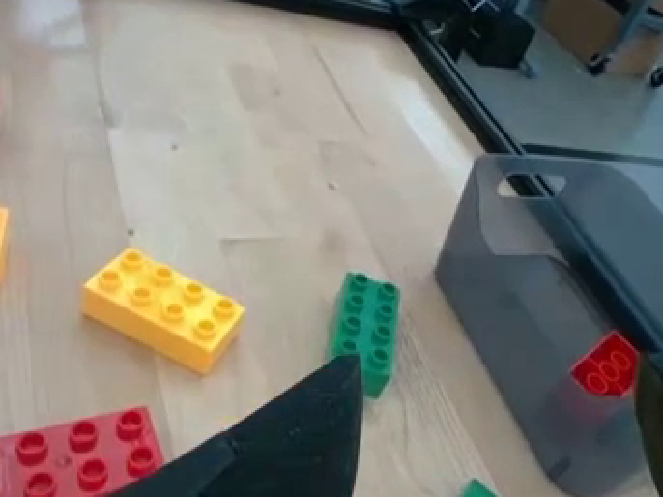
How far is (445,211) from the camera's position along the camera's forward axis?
1.479 ft

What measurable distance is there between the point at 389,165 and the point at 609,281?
180mm

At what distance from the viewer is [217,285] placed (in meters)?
0.340

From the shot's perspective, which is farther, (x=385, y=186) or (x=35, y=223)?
(x=385, y=186)

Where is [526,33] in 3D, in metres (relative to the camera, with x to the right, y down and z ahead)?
(0.927, -1.022, 2.909)

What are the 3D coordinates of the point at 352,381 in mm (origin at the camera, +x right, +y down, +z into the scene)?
(3, 20, 96)

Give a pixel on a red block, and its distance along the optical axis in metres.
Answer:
(604, 370), 0.337 metres

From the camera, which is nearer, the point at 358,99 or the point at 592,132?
the point at 358,99

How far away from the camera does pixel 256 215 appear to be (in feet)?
1.272

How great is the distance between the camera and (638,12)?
3.187 meters

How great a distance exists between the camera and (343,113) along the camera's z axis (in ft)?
1.657

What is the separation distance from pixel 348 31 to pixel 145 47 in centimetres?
21.0

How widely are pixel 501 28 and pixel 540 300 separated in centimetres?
271.2

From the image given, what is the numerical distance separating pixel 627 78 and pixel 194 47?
11.681 ft

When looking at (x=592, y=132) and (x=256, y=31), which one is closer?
(x=256, y=31)

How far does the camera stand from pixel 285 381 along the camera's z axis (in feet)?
1.010

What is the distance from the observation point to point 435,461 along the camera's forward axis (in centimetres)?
29.6

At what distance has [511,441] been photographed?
31.7 centimetres
